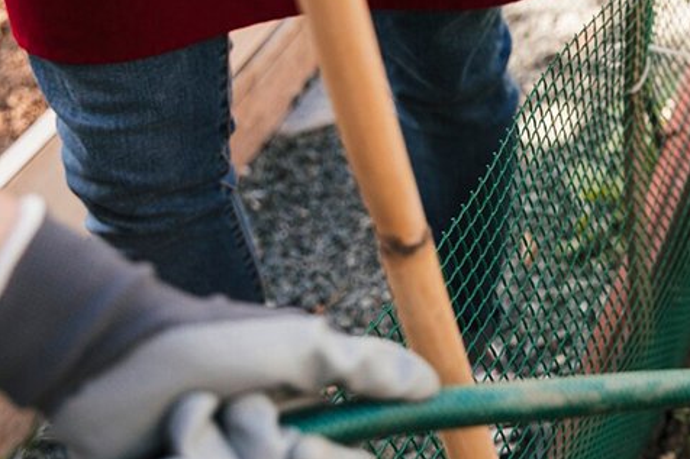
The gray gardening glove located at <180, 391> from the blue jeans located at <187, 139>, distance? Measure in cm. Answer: Approx. 55.9 cm
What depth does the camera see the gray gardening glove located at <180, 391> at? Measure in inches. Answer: Approx. 35.4 in
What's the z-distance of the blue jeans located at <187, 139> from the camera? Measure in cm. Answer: Approx. 143.4 cm
